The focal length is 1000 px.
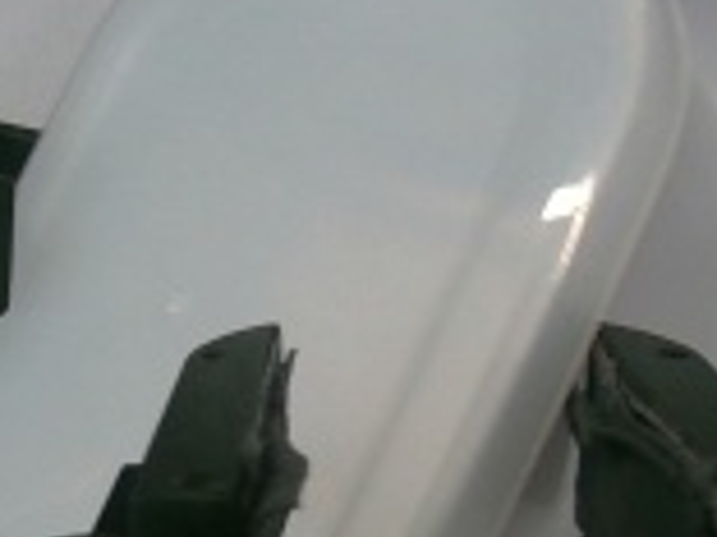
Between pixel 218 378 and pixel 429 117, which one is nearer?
pixel 218 378

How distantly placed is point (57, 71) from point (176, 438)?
0.273m

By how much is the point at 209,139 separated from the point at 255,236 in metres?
0.022

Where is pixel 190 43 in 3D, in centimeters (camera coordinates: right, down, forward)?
(-2.6, -3.5, 15.9)

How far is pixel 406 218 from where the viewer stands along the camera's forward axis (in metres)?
0.116

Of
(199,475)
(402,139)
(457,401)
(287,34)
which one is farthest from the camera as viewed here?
(287,34)

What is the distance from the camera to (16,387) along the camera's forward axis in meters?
0.152

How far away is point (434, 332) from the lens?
0.350 feet

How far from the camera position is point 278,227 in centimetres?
13.0

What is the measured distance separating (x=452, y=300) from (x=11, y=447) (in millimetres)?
77

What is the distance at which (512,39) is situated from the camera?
116 millimetres

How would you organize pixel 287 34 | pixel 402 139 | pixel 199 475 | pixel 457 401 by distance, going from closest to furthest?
pixel 199 475, pixel 457 401, pixel 402 139, pixel 287 34

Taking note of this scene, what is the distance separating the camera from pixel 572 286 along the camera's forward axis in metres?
0.102

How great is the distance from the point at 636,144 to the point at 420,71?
31 millimetres

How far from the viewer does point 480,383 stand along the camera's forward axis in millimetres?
100

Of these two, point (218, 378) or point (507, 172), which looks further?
point (507, 172)

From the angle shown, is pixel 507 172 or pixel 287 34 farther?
pixel 287 34

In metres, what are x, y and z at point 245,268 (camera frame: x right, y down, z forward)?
(-0.015, 0.000, 0.130)

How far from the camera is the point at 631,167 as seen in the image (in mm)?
103

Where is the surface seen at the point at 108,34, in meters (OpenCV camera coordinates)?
(-0.043, -0.040, 0.176)

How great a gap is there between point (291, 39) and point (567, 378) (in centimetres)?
6.8

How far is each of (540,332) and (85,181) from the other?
9.0 cm

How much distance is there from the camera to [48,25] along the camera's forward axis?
345 mm
